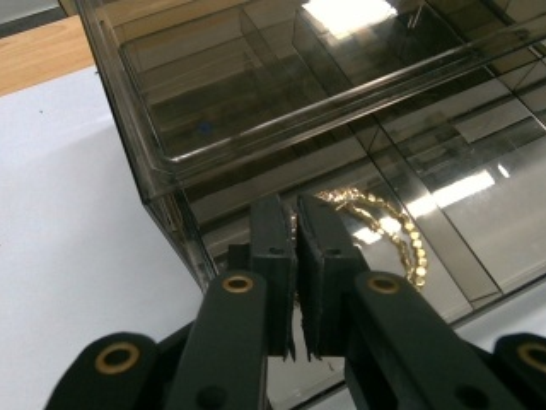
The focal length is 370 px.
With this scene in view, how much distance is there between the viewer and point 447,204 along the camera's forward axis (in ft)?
0.712

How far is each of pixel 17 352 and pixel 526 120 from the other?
289 mm

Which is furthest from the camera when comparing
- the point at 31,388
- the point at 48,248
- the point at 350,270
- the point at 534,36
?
the point at 48,248

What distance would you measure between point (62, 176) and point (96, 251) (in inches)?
2.31

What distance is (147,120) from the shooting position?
0.382 ft

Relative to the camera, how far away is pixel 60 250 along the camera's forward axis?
200 mm

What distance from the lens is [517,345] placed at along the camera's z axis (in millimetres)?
61

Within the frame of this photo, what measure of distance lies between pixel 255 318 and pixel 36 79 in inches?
12.36

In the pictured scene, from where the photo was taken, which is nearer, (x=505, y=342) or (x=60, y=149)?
(x=505, y=342)

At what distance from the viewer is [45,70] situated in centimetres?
28.9

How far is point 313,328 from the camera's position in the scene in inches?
3.29

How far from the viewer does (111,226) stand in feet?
0.680

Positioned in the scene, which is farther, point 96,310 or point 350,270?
point 96,310

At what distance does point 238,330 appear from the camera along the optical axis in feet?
0.198

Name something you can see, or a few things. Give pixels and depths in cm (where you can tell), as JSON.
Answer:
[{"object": "gold chain", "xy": [391, 231]}, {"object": "smoky compartment box", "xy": [333, 110], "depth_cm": 11.5}]

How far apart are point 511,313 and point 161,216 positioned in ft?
0.587

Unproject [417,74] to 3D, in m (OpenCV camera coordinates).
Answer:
(0.046, -0.042, 0.122)

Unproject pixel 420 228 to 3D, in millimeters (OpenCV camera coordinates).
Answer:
(81, 13, 210)
